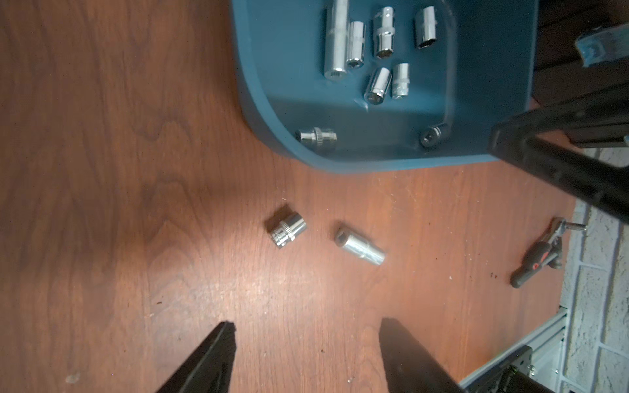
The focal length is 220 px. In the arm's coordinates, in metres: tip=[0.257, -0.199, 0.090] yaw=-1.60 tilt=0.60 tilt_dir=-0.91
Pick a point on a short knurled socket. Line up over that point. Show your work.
Short knurled socket: at (285, 228)
Going straight down, the gripper lands at: (261, 261)
Error right in the image ≈ 0.014 m
Error up in the image ≈ 0.025 m
Image right, in the arm's axes = (cos(yaw), sin(yaw)) = (cos(-1.60), sin(-1.60)) = (-0.029, -1.000)
Image up, in the arm's axes = (-sin(yaw), cos(yaw)) = (1.000, -0.029)
Move = error right × image right + error up × image up = 0.014 × (-0.029, -1.000) + 0.025 × (1.000, -0.029) = (0.025, -0.015) m
Goal = tip + move = (0.257, -0.199) + (0.025, -0.015) = (0.282, -0.214) m
Length of the move = √(0.025² + (-0.015)²) = 0.029 m
Already lined up (within 0.02 m)? 0.029 ≥ 0.02, so no
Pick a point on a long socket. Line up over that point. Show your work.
Long socket: at (360, 246)
Going straight down, the gripper lands at: (261, 261)
Error right in the image ≈ 0.081 m
Error up in the image ≈ 0.004 m
Image right, in the arm's axes = (cos(yaw), sin(yaw)) = (cos(-1.60), sin(-1.60)) = (-0.029, -1.000)
Image up, in the arm's axes = (-sin(yaw), cos(yaw)) = (1.000, -0.029)
Move = error right × image right + error up × image up = 0.081 × (-0.029, -1.000) + 0.004 × (1.000, -0.029) = (0.002, -0.081) m
Goal = tip + move = (0.257, -0.199) + (0.002, -0.081) = (0.259, -0.280) m
Length of the move = √(0.002² + (-0.081)²) = 0.081 m
Already lined up (within 0.02 m)? 0.081 ≥ 0.02, so no
